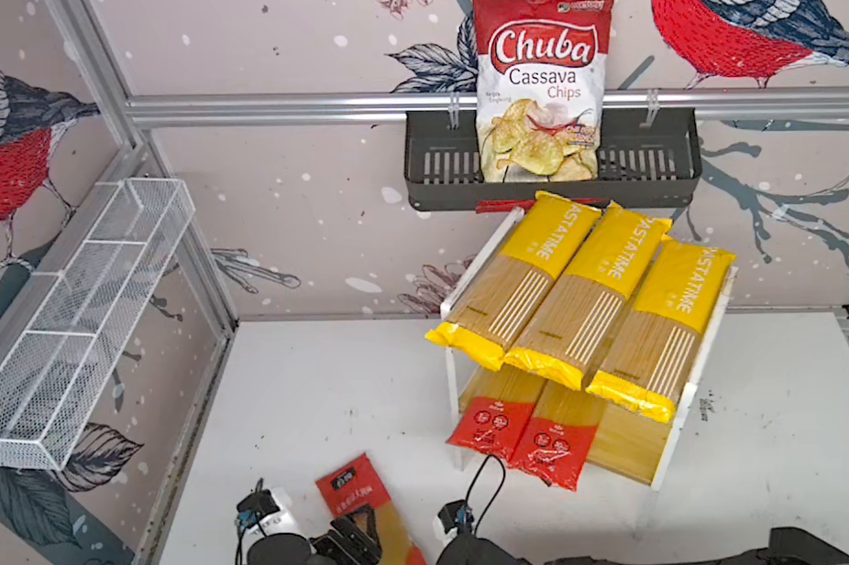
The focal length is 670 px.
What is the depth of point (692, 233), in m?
1.16
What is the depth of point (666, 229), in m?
0.86
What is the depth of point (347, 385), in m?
1.17
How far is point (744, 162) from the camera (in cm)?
104.8
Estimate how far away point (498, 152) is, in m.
0.90
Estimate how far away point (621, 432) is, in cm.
87.7
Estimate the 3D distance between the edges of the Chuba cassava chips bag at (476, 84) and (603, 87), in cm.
16.8
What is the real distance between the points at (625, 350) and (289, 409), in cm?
64.1
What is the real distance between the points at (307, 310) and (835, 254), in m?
0.97
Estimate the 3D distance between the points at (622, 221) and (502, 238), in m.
0.15
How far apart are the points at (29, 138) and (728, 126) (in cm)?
93.7
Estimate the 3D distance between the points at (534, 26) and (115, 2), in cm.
54.0
